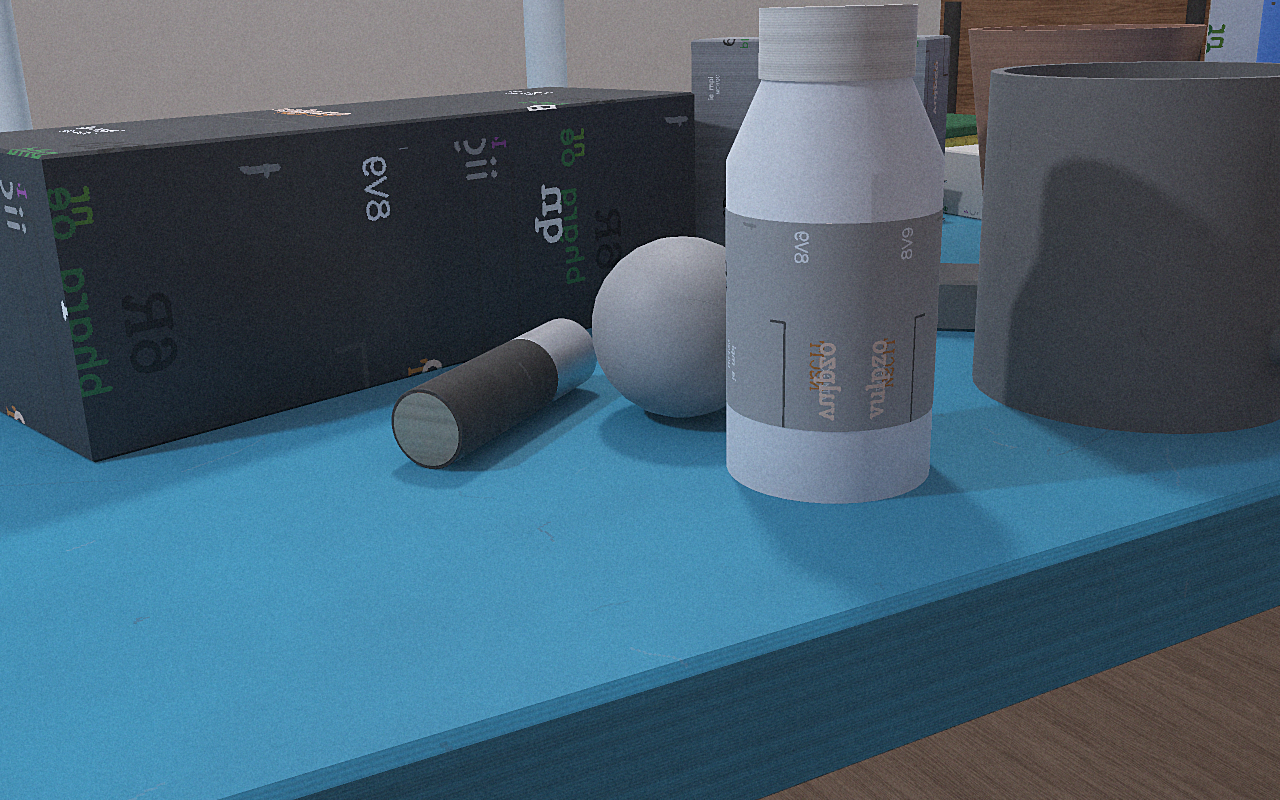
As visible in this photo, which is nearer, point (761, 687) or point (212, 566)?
point (761, 687)

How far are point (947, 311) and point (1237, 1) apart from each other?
14.6 cm

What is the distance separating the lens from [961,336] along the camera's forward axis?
360mm

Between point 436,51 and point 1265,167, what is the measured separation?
3.81 meters

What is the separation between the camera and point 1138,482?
249 millimetres

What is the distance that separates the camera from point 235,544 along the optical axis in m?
0.23

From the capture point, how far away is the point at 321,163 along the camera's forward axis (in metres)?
0.30

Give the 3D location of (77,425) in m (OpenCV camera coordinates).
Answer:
(-0.126, 0.006, 0.275)

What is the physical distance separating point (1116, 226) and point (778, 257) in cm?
8.6

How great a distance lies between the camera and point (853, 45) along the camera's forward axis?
8.72 inches

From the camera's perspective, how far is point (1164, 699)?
4.931 ft

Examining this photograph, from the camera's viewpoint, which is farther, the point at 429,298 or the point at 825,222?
the point at 429,298

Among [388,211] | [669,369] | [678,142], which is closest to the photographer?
[669,369]

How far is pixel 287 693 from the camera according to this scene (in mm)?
179

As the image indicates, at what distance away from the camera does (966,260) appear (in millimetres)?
464

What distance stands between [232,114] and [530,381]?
0.13 meters

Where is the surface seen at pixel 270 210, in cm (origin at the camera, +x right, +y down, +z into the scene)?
(-8.8, -4.5, 29.2)
